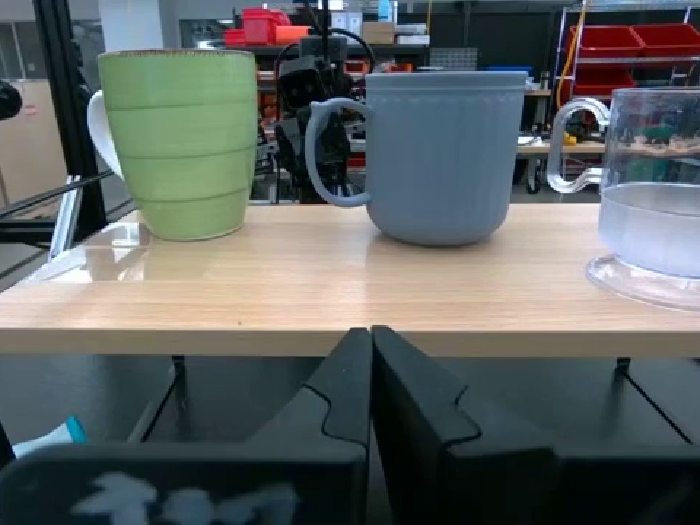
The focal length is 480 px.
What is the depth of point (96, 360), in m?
0.455
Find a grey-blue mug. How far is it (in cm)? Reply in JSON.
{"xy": [439, 155], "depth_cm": 24.0}
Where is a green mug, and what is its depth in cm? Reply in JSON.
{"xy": [177, 142], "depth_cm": 25.9}
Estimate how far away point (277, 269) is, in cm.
24.7
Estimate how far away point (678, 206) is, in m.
0.187
